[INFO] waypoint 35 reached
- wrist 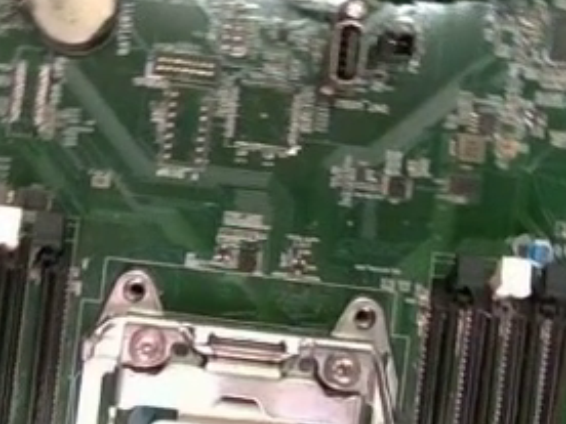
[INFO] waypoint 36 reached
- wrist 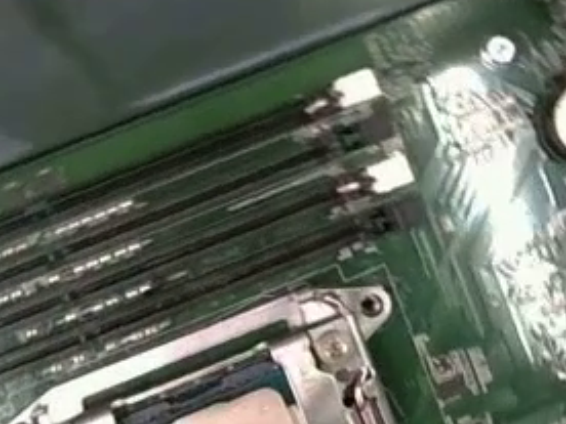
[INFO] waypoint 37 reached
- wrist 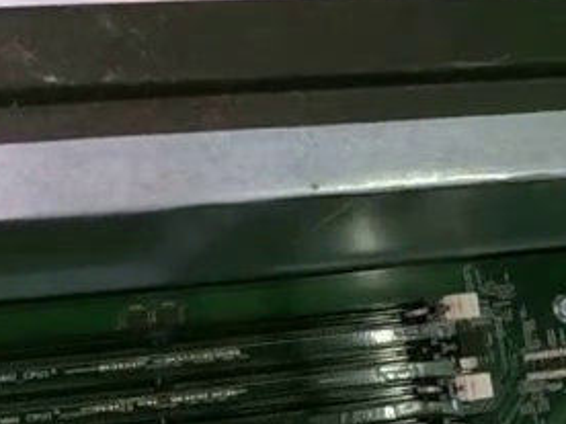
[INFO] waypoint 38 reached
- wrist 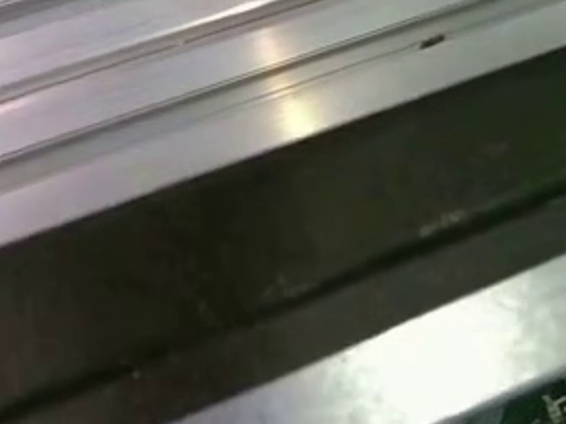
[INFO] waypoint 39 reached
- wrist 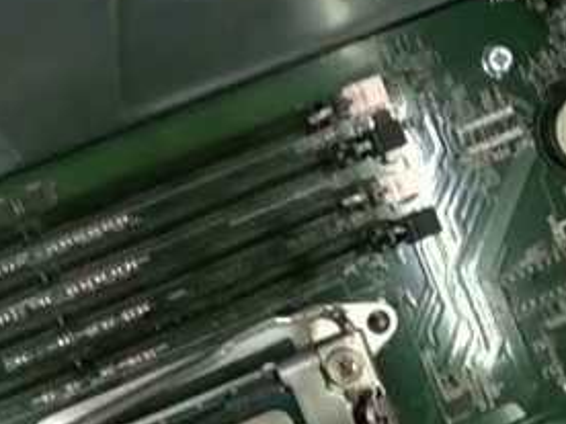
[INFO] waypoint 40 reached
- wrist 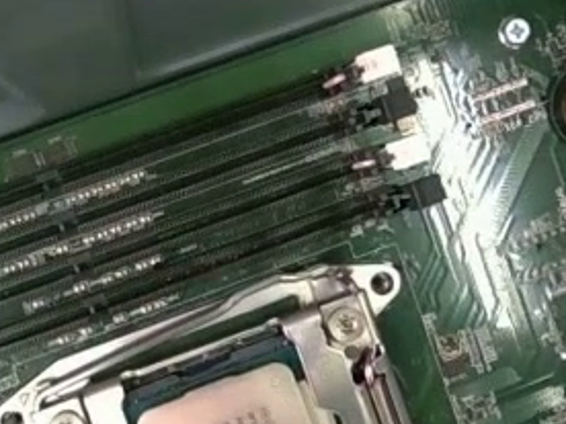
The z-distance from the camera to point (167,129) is 0.190 m.
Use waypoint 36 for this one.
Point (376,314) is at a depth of 0.201 m.
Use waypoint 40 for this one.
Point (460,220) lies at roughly 0.204 m from the camera.
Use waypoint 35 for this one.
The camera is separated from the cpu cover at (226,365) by 0.191 m.
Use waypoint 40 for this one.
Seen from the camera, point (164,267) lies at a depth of 0.191 m.
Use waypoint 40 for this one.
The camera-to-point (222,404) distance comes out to 0.188 m.
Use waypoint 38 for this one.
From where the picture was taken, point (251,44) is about 0.226 m away.
